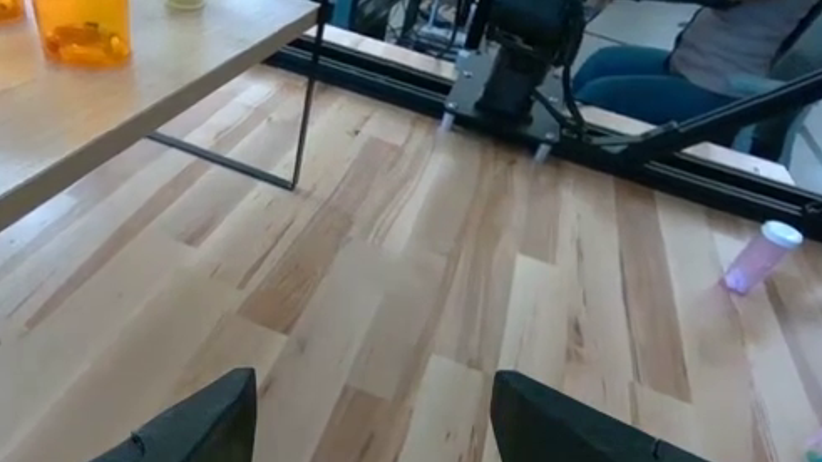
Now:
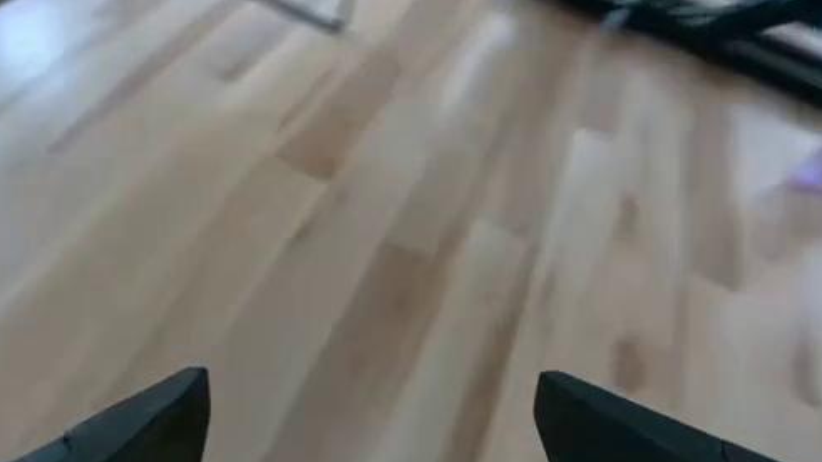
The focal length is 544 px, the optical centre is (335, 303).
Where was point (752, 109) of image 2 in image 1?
[678, 223]
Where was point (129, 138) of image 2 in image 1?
[100, 309]
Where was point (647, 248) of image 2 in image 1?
[597, 365]
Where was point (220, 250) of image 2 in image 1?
hidden
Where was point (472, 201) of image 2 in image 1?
[427, 337]
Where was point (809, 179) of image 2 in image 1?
[736, 282]
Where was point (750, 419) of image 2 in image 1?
out of view
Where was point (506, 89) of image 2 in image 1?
[450, 225]
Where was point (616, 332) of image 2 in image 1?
hidden
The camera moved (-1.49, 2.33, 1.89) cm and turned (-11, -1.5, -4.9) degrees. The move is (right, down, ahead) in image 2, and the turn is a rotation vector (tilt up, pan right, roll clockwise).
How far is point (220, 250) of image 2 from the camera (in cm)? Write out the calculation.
Match in image 1: hidden, so can't triangulate
Depth ≈ 28.4 cm
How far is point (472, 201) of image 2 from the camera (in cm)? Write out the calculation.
Match in image 1: (427, 337)
Lens distortion: small
Without the rotation = (427, 337) rotated by (11, 1.5, 4.9) degrees = (443, 241)
Parallax in y = 241 - 201 = 40 px
Pixels from centre = 241 - 303 = -62 px
Depth = (focal length · move down - pixels from centre · move ahead) / parallax = (544 · 2.33 - (-62) · 1.89) / 40 = (1267.52 - (-117.18)) / 40 = 1384.7 / 40 = 34.6 cm
